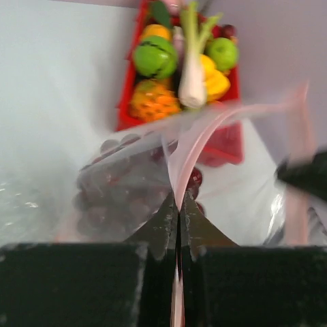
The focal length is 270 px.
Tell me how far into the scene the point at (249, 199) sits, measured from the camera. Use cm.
Maybe 64.3 centimetres.
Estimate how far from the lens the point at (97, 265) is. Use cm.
Roughly 3.3 centimetres from the viewpoint.
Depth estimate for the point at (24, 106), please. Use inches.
It's roughly 18.2 inches from the lens.
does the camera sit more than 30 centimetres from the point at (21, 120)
Yes.
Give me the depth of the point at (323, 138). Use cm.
About 67.1 centimetres from the camera.
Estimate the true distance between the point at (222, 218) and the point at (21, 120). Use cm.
Roughly 43.0 centimetres in a straight line.
